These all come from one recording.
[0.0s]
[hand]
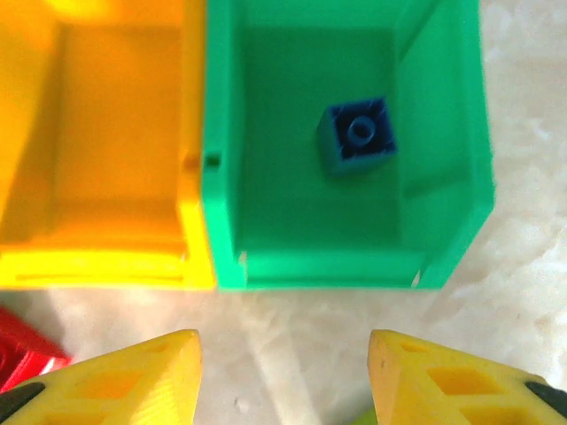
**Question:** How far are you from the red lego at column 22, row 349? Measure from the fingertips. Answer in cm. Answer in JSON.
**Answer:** {"estimate_cm": 17.9}

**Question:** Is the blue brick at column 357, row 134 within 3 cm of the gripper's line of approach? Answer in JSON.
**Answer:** {"estimate": false}

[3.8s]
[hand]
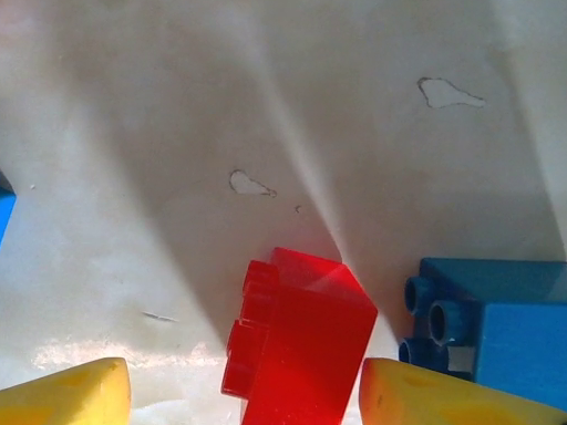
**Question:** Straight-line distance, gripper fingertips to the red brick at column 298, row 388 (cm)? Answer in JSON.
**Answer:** {"estimate_cm": 1.4}

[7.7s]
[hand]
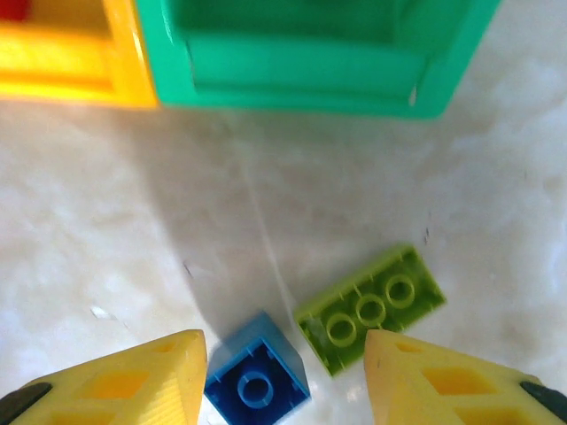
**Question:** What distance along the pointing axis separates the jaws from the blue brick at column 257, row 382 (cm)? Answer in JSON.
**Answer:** {"estimate_cm": 3.0}

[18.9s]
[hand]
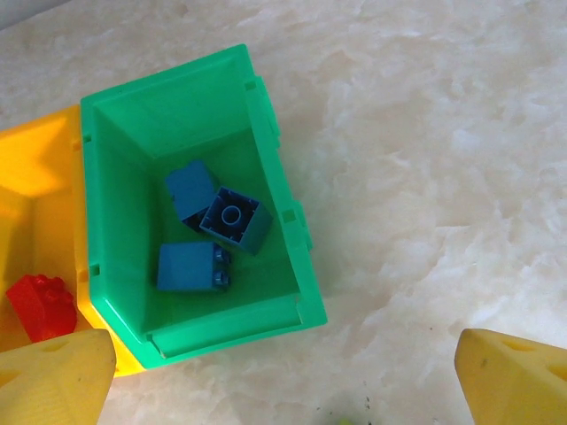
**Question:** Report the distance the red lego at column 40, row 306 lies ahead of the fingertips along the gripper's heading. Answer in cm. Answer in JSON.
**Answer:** {"estimate_cm": 12.6}

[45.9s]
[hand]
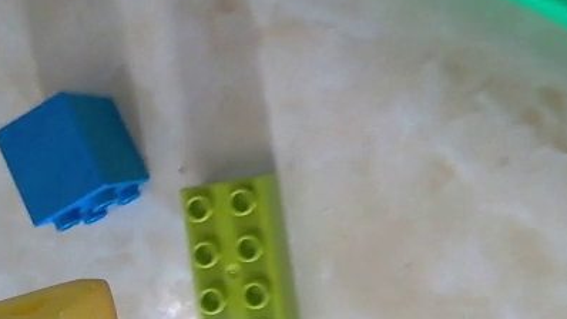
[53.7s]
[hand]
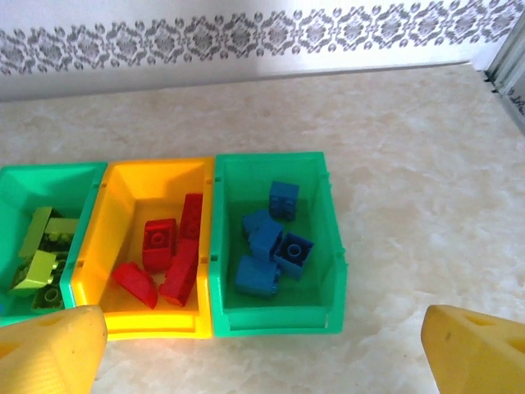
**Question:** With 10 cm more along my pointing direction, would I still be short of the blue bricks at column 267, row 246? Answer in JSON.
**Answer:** {"estimate": true}

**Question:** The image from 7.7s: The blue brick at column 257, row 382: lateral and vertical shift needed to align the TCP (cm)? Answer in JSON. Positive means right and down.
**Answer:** {"right_cm": -1.1, "down_cm": 5.0}

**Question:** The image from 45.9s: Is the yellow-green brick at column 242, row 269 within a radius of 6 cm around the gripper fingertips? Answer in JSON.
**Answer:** {"estimate": false}

